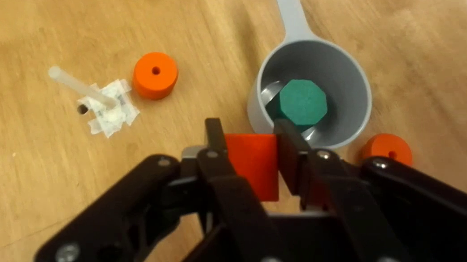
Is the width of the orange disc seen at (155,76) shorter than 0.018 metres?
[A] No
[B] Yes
A
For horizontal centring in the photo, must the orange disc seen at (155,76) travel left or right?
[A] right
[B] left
A
